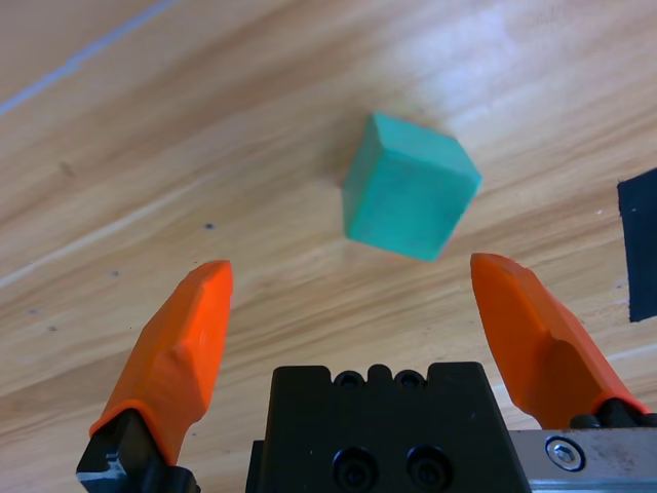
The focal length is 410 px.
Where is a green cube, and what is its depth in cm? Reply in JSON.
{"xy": [408, 188], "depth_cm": 14.7}
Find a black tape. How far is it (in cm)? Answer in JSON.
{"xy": [639, 243], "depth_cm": 20.8}
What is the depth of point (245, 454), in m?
0.338
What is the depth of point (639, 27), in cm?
15.1
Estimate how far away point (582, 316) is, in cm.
23.9
